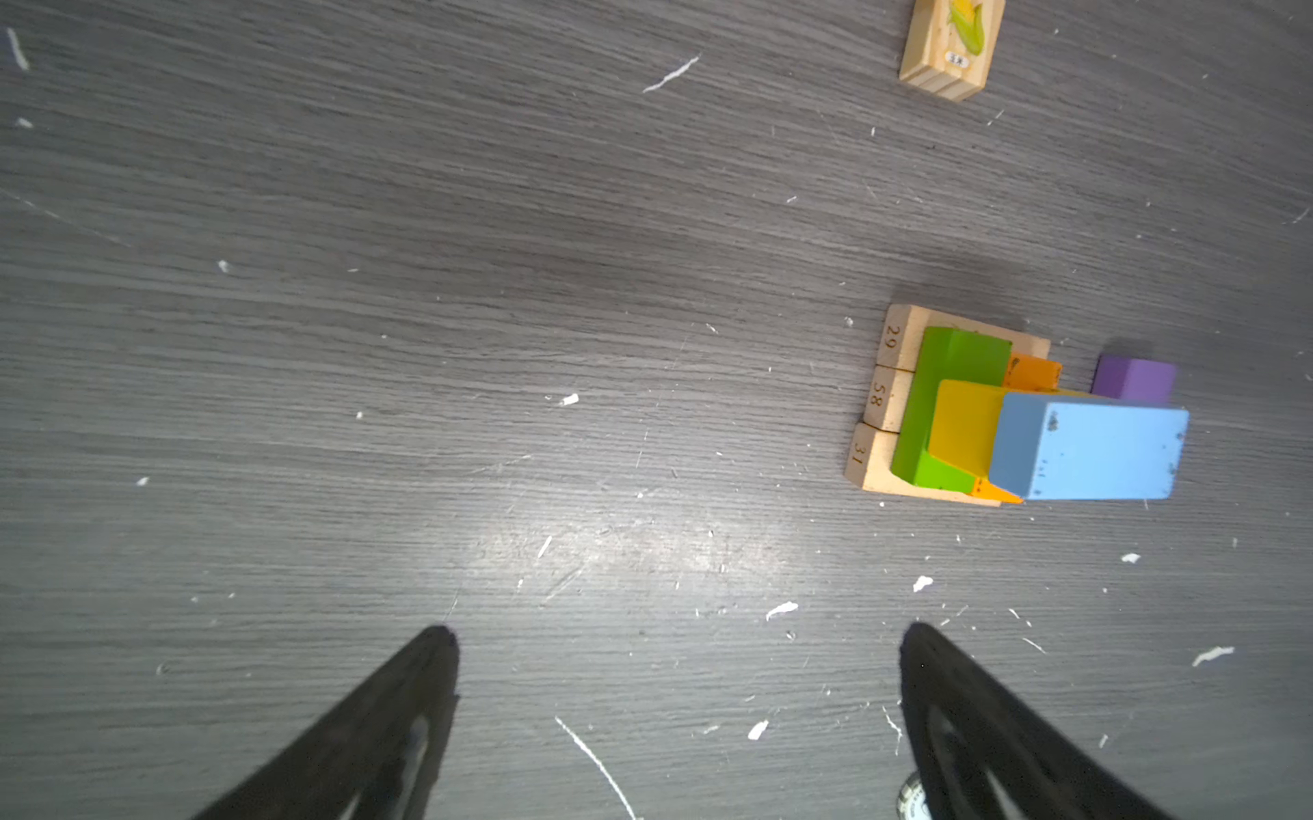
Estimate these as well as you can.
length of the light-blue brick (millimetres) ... 63
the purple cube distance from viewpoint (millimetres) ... 218
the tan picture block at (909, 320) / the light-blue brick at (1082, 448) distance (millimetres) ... 71
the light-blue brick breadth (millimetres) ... 30
